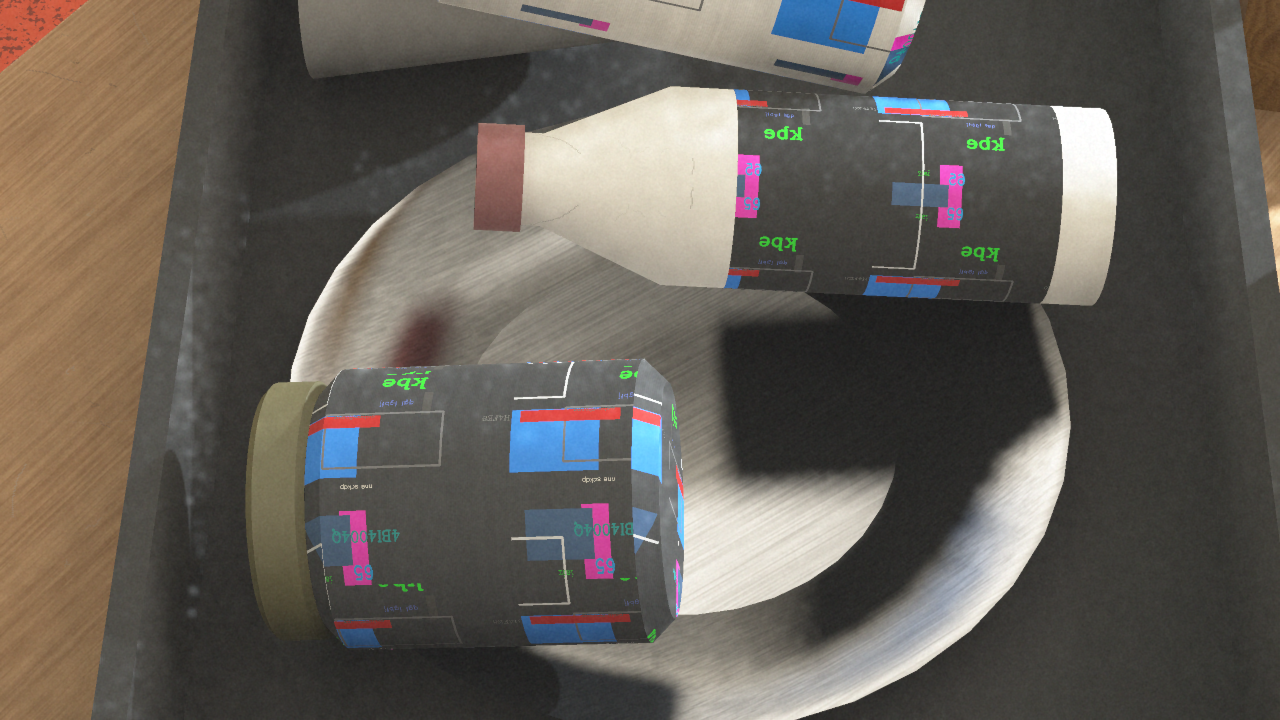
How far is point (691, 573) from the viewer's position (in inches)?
33.34

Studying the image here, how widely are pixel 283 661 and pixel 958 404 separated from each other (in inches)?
8.02

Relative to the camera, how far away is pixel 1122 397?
888mm

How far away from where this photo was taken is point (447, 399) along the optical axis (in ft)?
2.53

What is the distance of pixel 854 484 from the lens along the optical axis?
86.5cm

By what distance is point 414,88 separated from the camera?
96.5 cm

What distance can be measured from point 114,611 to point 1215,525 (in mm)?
308

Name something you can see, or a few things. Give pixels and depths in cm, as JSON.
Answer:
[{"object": "bottle", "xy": [821, 193], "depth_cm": 83.9}]

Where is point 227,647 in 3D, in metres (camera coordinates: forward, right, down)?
(0.838, -0.112, 0.078)

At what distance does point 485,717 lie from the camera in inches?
32.43

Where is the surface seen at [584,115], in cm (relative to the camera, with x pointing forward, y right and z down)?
(95.8, -1.7, -7.6)

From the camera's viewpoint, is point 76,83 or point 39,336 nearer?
point 39,336

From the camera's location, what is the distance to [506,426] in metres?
0.76

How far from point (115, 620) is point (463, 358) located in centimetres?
16.8

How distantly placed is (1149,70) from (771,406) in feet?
0.60

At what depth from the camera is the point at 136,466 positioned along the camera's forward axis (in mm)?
787

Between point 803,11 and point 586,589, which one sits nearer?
point 586,589
